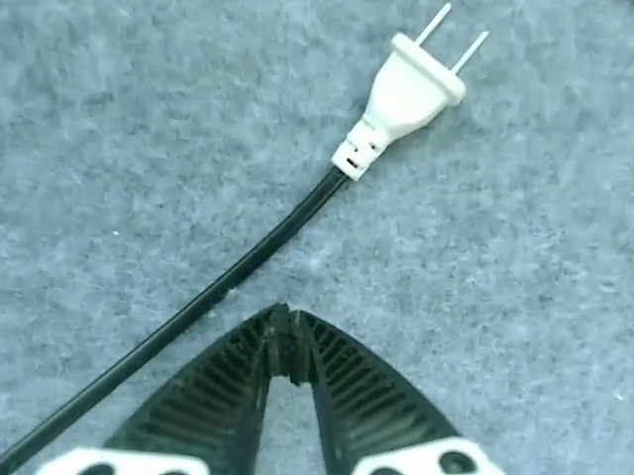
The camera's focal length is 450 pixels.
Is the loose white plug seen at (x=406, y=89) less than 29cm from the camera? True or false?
True.
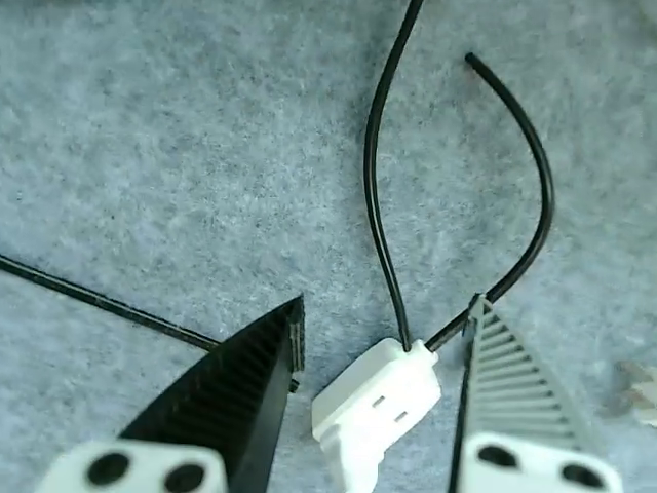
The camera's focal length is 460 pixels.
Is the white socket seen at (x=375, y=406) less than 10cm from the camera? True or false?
False.
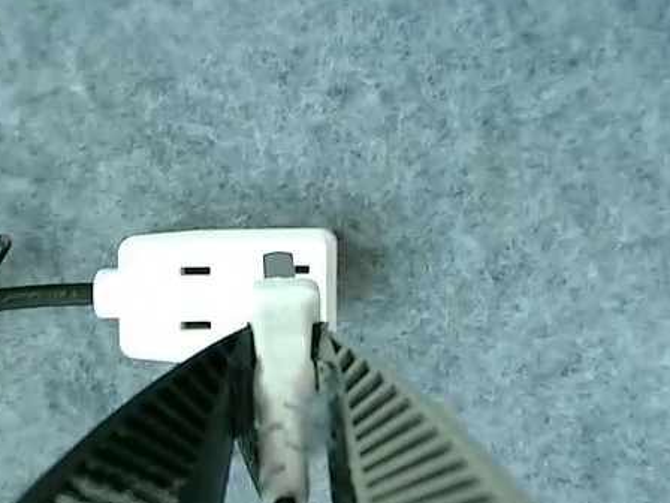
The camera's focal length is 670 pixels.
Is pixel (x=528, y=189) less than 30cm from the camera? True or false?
True.
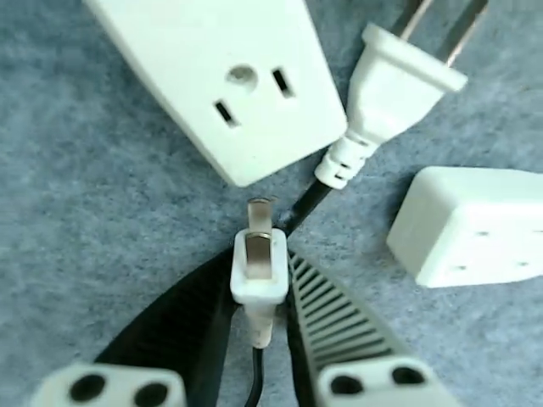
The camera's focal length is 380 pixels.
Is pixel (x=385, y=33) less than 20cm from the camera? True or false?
True.
